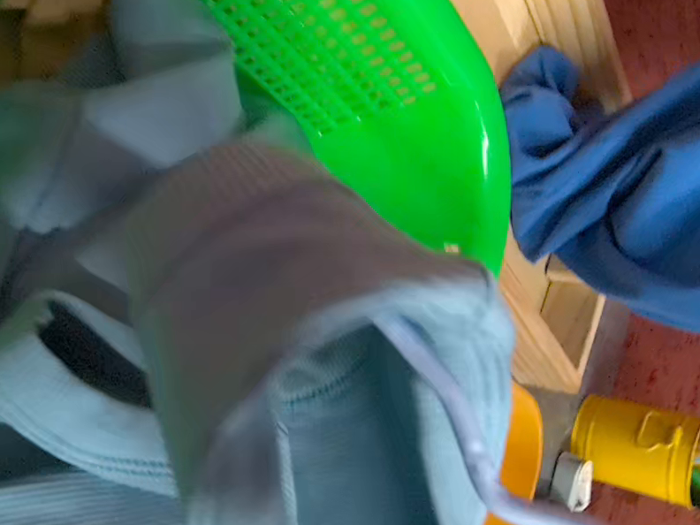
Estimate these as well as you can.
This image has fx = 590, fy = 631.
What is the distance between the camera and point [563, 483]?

66.8 cm

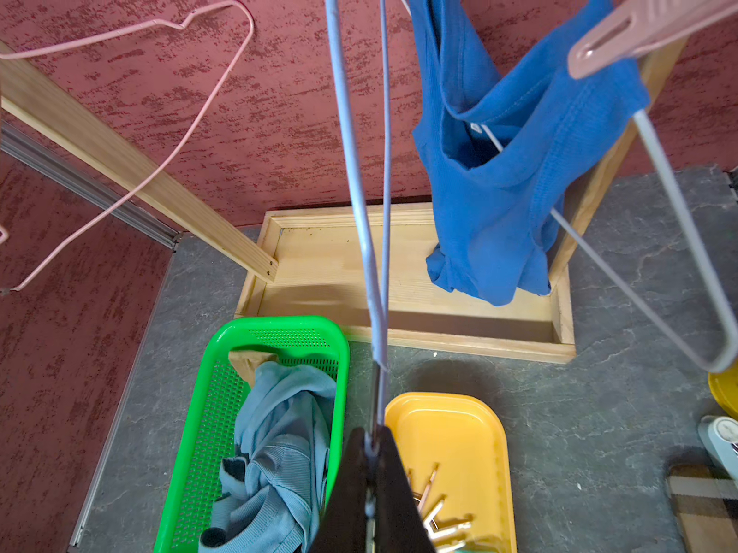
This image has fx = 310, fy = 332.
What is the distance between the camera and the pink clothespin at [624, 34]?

10.6 cm

